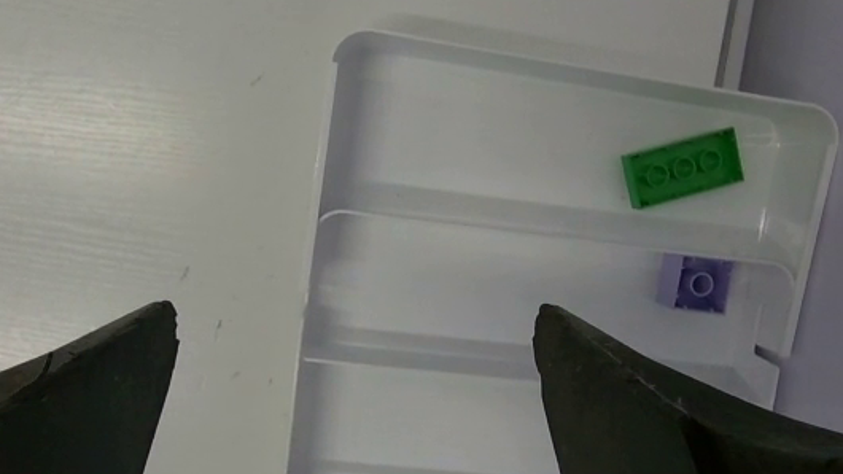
- Cutting away the image from the top down, is the small green brick located at x=697, y=164 gone before the lilac brick located at x=692, y=282?
A) yes
B) no
- A) yes
- Which edge of the image, left or right, is the gripper closer to than the small green brick located at x=697, y=164 is?
A) right
B) left
- B) left
- With pixel x growing to the right, is the gripper's x-coordinate smaller or larger than the lilac brick located at x=692, y=282's in the camera image?
A) larger
B) smaller
- B) smaller
